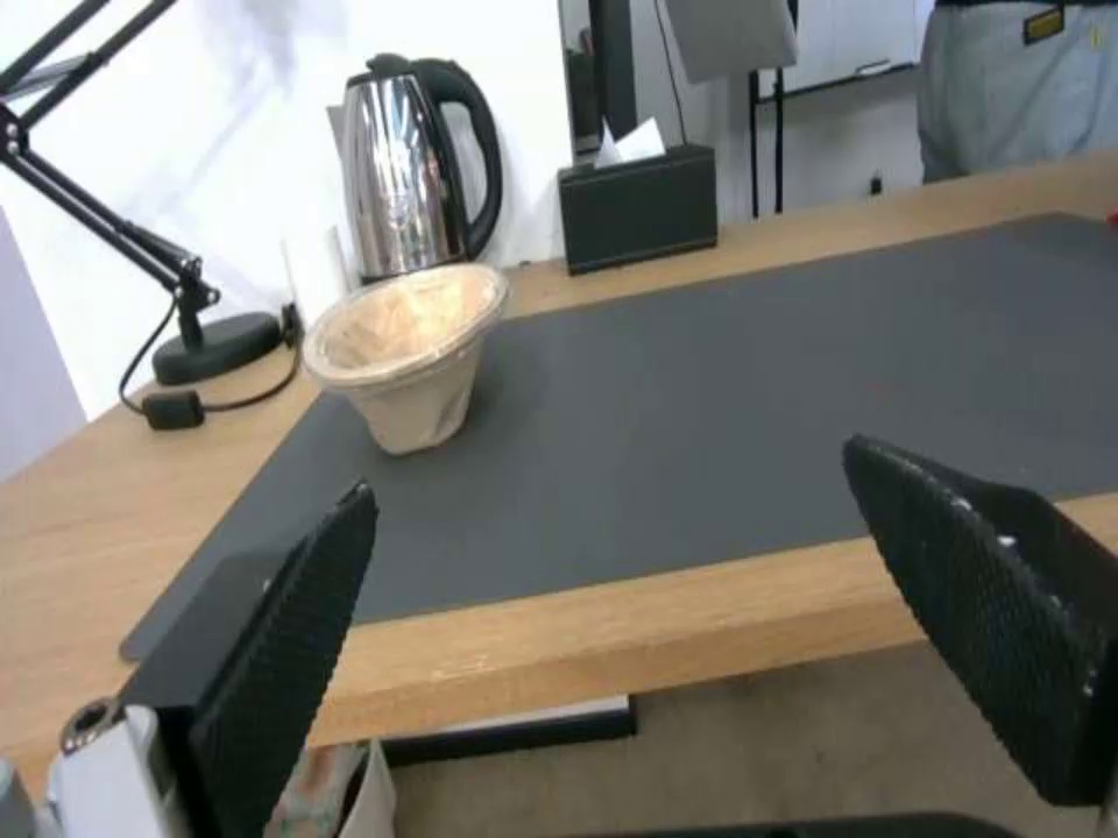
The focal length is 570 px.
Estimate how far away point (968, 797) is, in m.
0.993
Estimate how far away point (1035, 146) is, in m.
0.944
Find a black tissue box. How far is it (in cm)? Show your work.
Pixel: (638, 211)
Endpoints: (563, 222), (715, 193)
Size in the image = sqrt((715 - 563)^2 + (222 - 193)^2) = 155 px
True size: about 19.5 cm
Distance = focal length * true size / size in the image = 570 * 19.5 / 155 = 71.7 cm
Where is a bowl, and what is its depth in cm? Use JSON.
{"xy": [409, 364], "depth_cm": 33.3}
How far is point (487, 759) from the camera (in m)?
1.174
